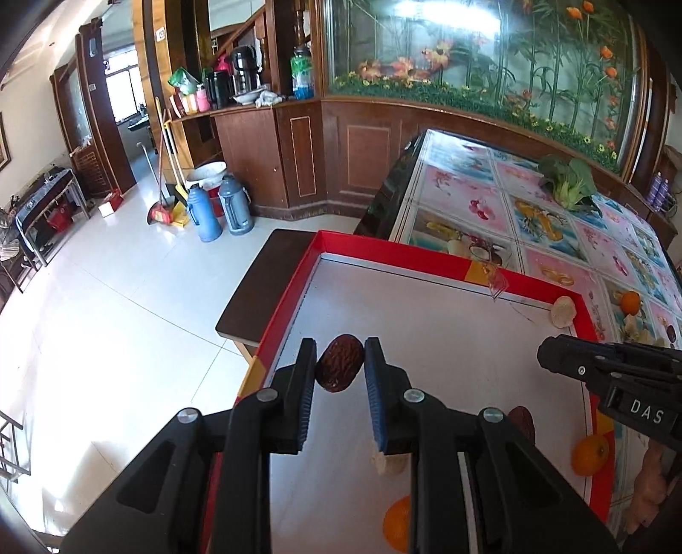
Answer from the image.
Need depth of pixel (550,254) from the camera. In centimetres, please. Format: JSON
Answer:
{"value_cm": 24.8}
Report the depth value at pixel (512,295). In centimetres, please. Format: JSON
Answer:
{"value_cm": 19.2}
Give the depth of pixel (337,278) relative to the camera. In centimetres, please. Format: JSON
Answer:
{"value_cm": 20.3}
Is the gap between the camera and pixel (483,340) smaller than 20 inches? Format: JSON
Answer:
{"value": true}
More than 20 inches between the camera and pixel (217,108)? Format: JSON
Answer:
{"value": true}
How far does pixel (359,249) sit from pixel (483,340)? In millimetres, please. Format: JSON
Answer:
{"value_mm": 119}
